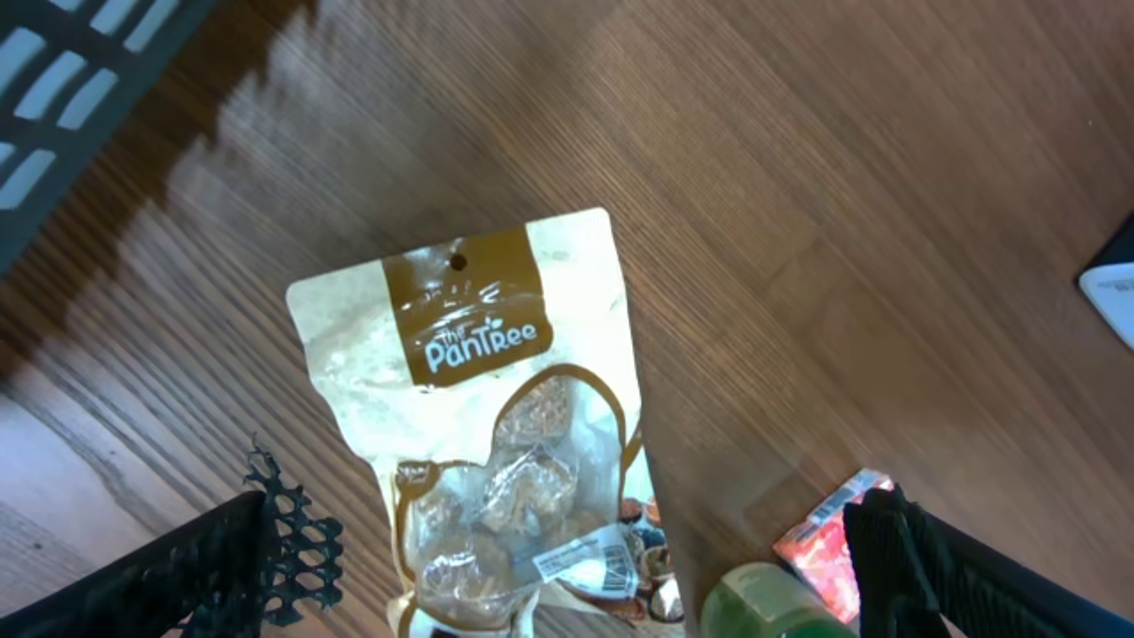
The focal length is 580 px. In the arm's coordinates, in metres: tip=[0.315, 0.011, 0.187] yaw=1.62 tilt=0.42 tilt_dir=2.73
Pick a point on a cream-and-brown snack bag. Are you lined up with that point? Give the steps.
Cream-and-brown snack bag: pixel (466, 334)
Where the gripper would land: (491, 362)
Error right in the image ≈ -0.011 m
Error up in the image ≈ 0.014 m
Image right, in the arm's axes = (cos(yaw), sin(yaw)) = (cos(1.62), sin(1.62)) = (-0.049, 0.999)
Image up, in the arm's axes = (-sin(yaw), cos(yaw)) = (-0.999, -0.049)
Move = error right * image right + error up * image up = -0.011 * (-0.049, 0.999) + 0.014 * (-0.999, -0.049) = (-0.013, -0.012) m
Goal = tip + move = (0.315, 0.011) + (-0.013, -0.012) = (0.302, -0.001) m
Distance to move = sqrt((-0.013)^2 + (-0.012)^2) = 0.018 m
Lined up (within 0.02 m)? 0.018 < 0.02, so yes
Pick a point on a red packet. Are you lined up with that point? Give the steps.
Red packet: pixel (812, 550)
Where the gripper would land: (491, 362)
Error right in the image ≈ 0.185 m
Error up in the image ≈ -0.116 m
Image right, in the arm's axes = (cos(yaw), sin(yaw)) = (cos(1.62), sin(1.62)) = (-0.049, 0.999)
Image up, in the arm's axes = (-sin(yaw), cos(yaw)) = (-0.999, -0.049)
Move = error right * image right + error up * image up = 0.185 * (-0.049, 0.999) + (-0.116) * (-0.999, -0.049) = (0.107, 0.190) m
Goal = tip + move = (0.315, 0.011) + (0.107, 0.190) = (0.422, 0.201) m
Distance to move = sqrt(0.107^2 + 0.190^2) = 0.218 m
Lined up (within 0.02 m)? 0.218 >= 0.02, so no
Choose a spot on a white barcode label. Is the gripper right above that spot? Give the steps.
White barcode label: pixel (589, 564)
Where the gripper would land: (491, 362)
Error right in the image ≈ 0.044 m
Error up in the image ≈ -0.095 m
Image right, in the arm's axes = (cos(yaw), sin(yaw)) = (cos(1.62), sin(1.62)) = (-0.049, 0.999)
Image up, in the arm's axes = (-sin(yaw), cos(yaw)) = (-0.999, -0.049)
Move = error right * image right + error up * image up = 0.044 * (-0.049, 0.999) + (-0.095) * (-0.999, -0.049) = (0.093, 0.049) m
Goal = tip + move = (0.315, 0.011) + (0.093, 0.049) = (0.408, 0.060) m
Distance to move = sqrt(0.093^2 + 0.049^2) = 0.105 m
Lined up (within 0.02 m)? 0.105 >= 0.02, so no
